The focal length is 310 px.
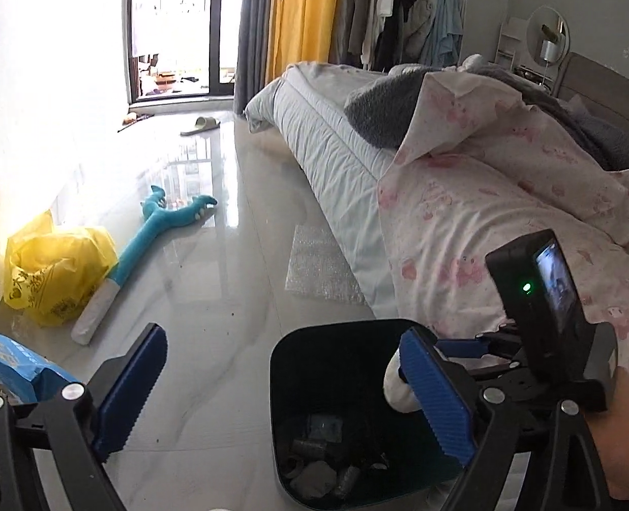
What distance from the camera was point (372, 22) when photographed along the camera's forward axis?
146.0 centimetres

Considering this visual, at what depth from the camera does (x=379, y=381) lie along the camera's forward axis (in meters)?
0.485

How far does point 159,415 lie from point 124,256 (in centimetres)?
44.0

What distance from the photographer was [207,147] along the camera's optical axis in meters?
1.392

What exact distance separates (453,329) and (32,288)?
767 millimetres

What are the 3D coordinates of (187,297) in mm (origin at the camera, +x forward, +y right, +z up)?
(720, -310, -105)

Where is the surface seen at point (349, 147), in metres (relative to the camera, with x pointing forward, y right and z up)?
(0.619, 0.076, 0.221)

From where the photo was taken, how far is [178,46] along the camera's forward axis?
2.121 m

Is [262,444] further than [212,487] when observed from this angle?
Yes

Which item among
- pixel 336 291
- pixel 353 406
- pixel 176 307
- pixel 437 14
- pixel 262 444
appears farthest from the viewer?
pixel 437 14

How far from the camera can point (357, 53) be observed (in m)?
1.649

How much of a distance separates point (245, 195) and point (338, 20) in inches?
56.09

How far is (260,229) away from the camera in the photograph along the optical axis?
3.138 ft

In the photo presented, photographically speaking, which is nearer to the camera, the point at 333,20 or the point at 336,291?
the point at 336,291

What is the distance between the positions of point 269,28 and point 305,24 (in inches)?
9.55

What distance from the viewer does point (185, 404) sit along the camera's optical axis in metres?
0.519

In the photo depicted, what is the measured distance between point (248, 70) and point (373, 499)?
1.998 metres

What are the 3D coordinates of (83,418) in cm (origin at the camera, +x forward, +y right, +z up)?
(6.2, -6.4, -4.8)

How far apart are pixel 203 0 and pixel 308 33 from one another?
1.188 metres

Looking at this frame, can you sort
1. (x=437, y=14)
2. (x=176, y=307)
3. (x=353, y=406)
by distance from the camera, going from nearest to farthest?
(x=353, y=406) → (x=176, y=307) → (x=437, y=14)

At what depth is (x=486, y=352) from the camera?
0.762 feet

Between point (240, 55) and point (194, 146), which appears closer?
point (194, 146)

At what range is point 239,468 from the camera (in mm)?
450
